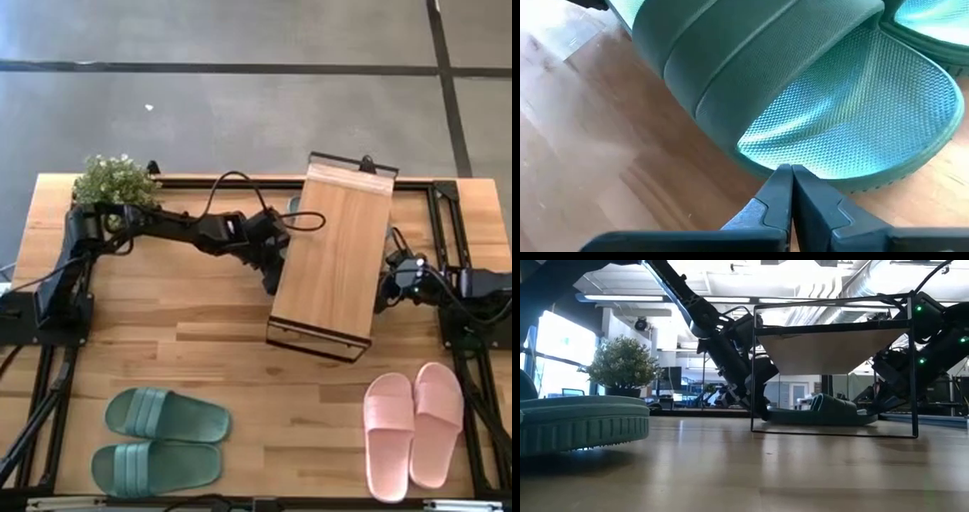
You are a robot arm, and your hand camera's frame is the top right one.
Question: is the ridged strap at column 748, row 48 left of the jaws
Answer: yes

